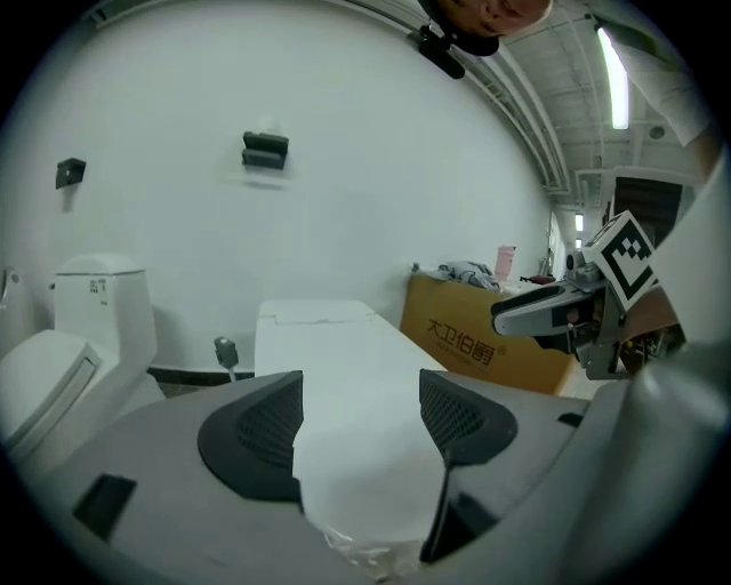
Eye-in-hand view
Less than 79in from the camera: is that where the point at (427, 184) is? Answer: yes
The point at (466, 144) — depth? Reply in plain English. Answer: From the viewpoint of this photo, the point at (466, 144) is 37.8in away.
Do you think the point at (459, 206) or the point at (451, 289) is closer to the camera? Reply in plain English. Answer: Weighing the point at (459, 206) against the point at (451, 289) for camera distance, the nearer is the point at (451, 289).
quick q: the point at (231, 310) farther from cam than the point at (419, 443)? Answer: yes
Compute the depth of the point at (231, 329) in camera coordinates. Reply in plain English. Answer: Along the camera's viewing axis, the point at (231, 329) is 25.2in out.
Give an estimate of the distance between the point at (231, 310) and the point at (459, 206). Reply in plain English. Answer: The distance separating the point at (231, 310) and the point at (459, 206) is roughly 57.6in.
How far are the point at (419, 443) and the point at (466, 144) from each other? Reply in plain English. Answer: The straight-line distance between the point at (419, 443) and the point at (466, 144) is 66.6in.
